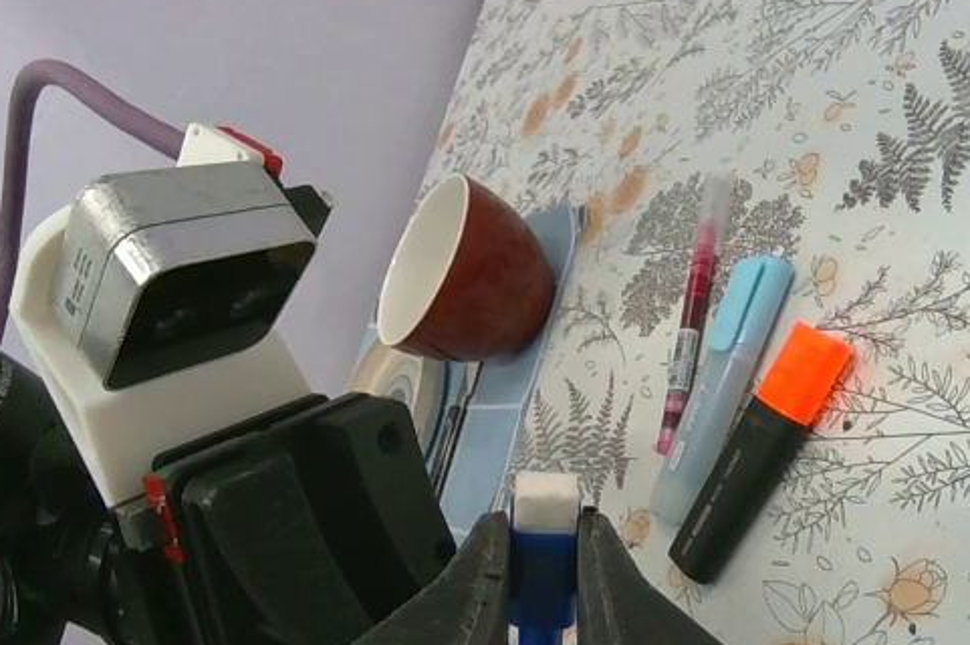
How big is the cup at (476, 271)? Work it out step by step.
Real size ~ 9.8 cm
Edges: (439, 358), (505, 204)
Size in pixels = sqrt((505 - 439)**2 + (358 - 204)**2) = 168 px
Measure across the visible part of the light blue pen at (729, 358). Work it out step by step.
Real size ~ 11.7 cm
Edges: (666, 523), (769, 256)
Size in pixels = sqrt((769 - 666)**2 + (523 - 256)**2) = 286 px
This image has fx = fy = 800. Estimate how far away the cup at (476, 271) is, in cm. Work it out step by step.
Distance from the camera = focal length * real size / size in pixels = 800 * 9.8 / 168 = 46.7 cm
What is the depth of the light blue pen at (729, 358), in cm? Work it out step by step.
Distance from the camera = focal length * real size / size in pixels = 800 * 11.7 / 286 = 32.7 cm
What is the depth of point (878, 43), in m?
0.330
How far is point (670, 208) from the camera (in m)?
0.420
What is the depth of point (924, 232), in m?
0.279
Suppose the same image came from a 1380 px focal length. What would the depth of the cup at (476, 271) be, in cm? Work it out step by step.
Distance from the camera = focal length * real size / size in pixels = 1380 * 9.8 / 168 = 80.5 cm
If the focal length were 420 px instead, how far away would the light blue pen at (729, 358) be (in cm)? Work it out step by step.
Distance from the camera = focal length * real size / size in pixels = 420 * 11.7 / 286 = 17.2 cm
